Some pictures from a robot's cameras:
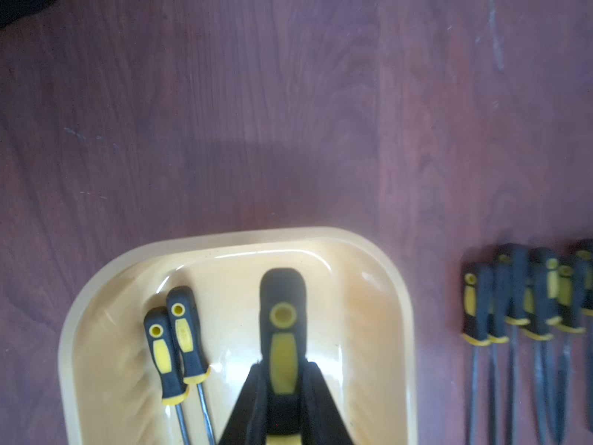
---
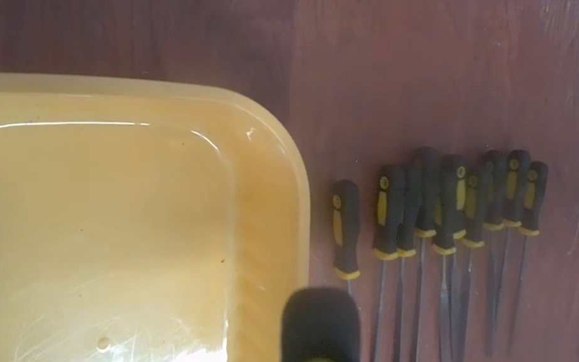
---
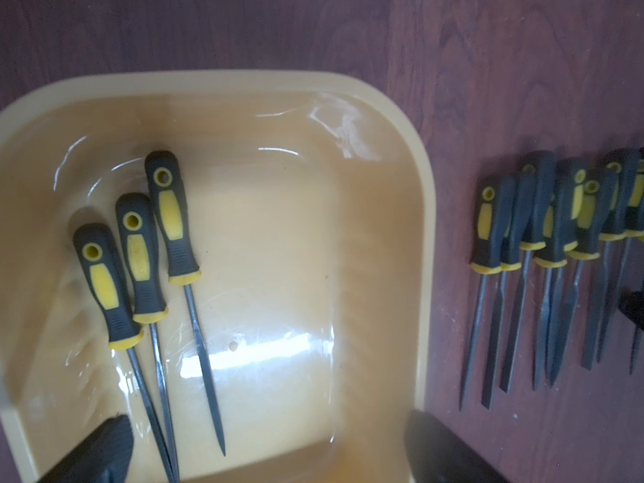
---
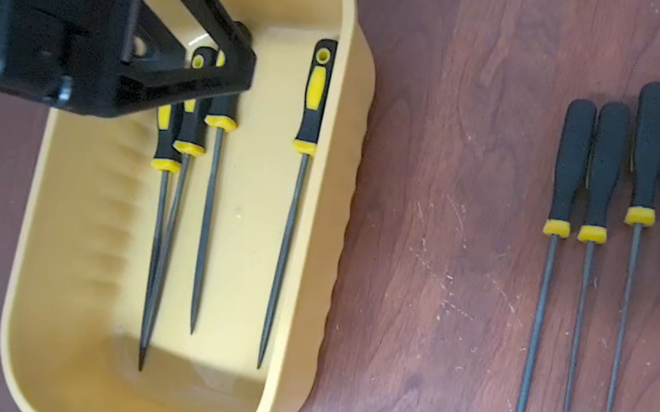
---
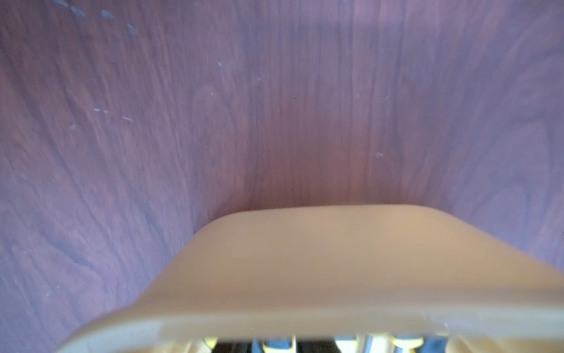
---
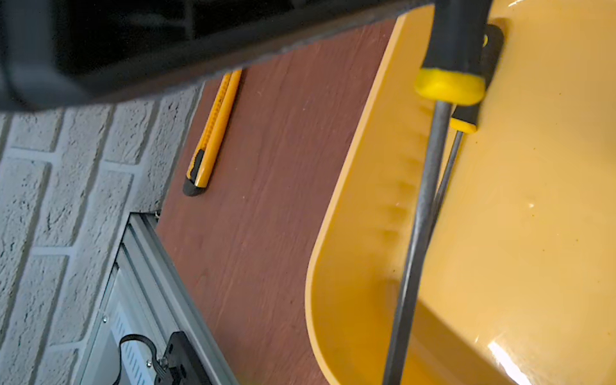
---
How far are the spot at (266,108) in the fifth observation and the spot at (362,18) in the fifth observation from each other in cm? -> 4.7 centimetres
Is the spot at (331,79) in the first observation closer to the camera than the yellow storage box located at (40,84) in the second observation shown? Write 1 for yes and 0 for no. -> 0
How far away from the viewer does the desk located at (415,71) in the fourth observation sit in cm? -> 29.1 centimetres
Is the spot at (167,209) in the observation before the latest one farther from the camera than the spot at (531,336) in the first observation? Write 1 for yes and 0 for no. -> 0
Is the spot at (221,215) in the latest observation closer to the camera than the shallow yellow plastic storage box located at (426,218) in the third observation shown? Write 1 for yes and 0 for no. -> 0
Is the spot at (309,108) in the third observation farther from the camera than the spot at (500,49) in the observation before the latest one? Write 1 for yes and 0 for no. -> 1
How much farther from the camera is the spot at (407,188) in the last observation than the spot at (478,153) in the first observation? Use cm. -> 6.5 centimetres
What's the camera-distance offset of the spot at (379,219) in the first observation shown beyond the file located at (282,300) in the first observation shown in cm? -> 10.2 centimetres
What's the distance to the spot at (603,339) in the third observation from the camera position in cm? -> 30.8 centimetres
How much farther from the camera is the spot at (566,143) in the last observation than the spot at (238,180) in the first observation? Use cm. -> 2.9 centimetres
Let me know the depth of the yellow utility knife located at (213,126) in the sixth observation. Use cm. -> 49.9 centimetres
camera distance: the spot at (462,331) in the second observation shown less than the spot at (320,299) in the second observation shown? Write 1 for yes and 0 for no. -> 0
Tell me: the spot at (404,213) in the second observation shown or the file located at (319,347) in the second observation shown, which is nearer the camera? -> the file located at (319,347) in the second observation shown
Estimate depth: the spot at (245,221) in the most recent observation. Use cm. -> 44.6 centimetres
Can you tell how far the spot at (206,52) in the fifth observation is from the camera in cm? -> 8.1 centimetres
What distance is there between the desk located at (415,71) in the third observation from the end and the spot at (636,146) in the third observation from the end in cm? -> 12.2 centimetres
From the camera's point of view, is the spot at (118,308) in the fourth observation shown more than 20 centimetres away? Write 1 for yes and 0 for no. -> 1
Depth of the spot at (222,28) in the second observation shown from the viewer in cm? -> 23.0 centimetres
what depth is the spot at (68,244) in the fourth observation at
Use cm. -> 31.5 centimetres
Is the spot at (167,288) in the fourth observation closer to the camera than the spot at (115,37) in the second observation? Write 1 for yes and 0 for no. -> 0
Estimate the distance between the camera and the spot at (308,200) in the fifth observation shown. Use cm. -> 9.8 centimetres
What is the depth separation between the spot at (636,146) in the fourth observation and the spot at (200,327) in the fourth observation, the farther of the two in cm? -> 8.8 centimetres
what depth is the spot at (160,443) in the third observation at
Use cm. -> 16.8 centimetres
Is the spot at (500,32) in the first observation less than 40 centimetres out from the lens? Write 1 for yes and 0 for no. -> 1
